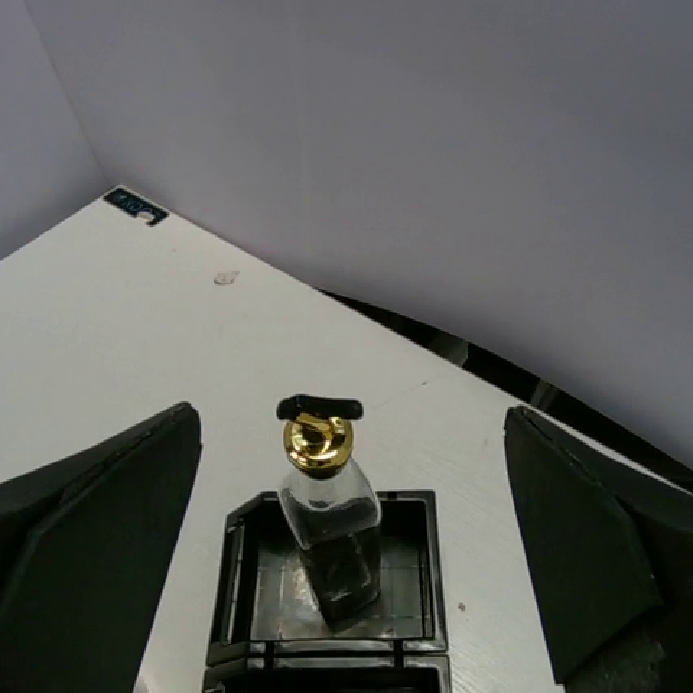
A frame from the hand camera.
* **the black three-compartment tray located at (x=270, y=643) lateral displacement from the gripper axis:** left 6.7 centimeters
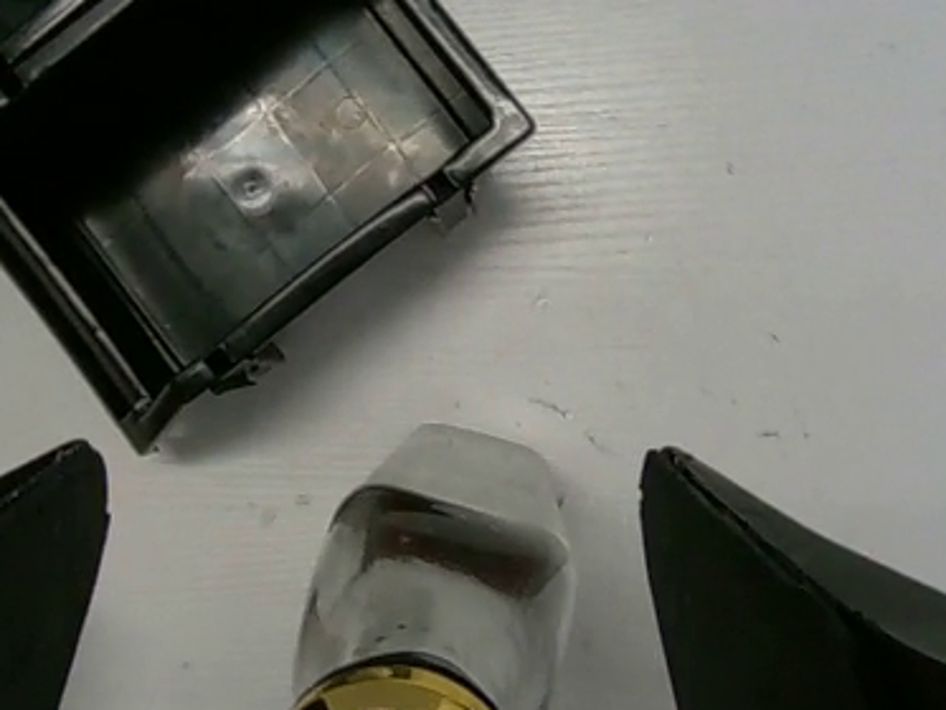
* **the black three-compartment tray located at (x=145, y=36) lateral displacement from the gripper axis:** left 8.7 centimeters
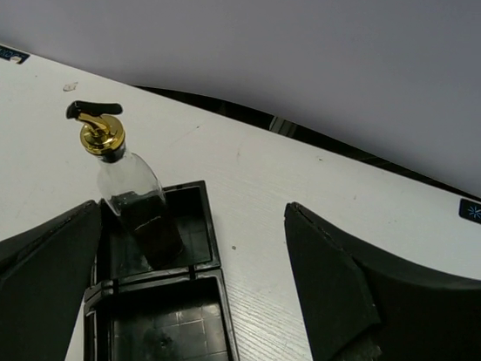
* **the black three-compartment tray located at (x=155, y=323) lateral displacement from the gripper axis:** left 6.0 centimeters
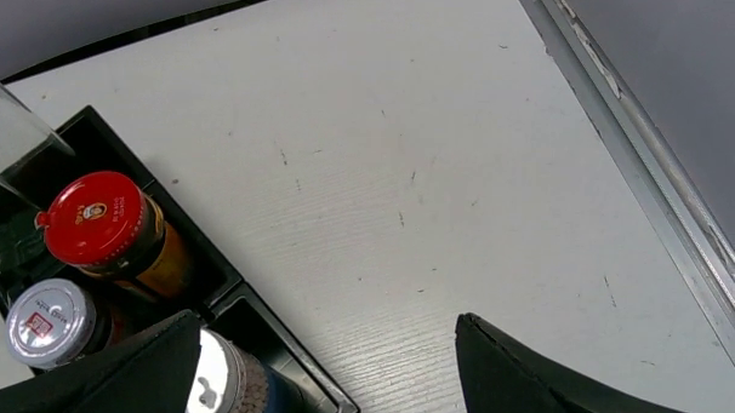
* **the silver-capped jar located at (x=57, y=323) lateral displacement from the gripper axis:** left 18.9 centimeters
